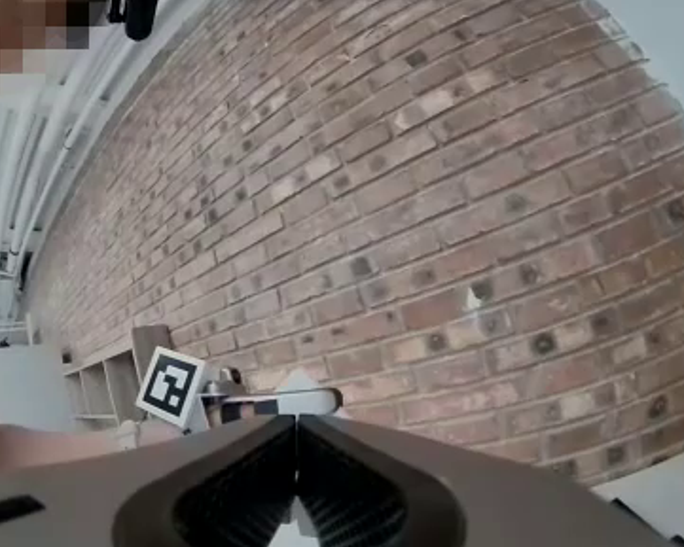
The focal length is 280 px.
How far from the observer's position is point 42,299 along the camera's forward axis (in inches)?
69.11

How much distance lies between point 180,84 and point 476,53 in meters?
0.971

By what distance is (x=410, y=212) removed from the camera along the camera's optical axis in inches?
20.51

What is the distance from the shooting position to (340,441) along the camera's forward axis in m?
0.085

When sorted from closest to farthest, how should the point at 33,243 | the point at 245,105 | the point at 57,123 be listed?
the point at 245,105 → the point at 57,123 → the point at 33,243

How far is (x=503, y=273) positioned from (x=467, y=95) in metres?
0.326

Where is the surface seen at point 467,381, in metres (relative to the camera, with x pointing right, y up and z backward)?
(0.221, -0.185, -0.475)

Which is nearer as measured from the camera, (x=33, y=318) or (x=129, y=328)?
(x=129, y=328)

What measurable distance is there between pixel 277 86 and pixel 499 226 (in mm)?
613

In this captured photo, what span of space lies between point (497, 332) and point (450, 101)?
419 millimetres

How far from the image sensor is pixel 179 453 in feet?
0.210

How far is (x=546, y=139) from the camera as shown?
0.424 meters

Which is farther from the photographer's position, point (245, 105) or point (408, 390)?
point (245, 105)

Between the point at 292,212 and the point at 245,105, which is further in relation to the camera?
the point at 245,105

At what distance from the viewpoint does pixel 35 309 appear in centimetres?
195.9

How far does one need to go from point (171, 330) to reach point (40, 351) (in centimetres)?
138.7

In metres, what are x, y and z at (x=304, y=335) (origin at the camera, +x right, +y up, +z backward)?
(-0.080, -0.136, -0.609)

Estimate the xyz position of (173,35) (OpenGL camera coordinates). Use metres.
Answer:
(-0.694, 1.062, -0.904)

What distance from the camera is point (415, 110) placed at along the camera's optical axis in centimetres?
51.4

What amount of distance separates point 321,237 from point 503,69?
486 millimetres

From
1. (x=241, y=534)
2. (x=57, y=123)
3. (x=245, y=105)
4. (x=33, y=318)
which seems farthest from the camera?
(x=33, y=318)

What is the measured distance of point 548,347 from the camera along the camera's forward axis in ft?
1.389

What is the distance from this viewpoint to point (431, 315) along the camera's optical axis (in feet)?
1.653
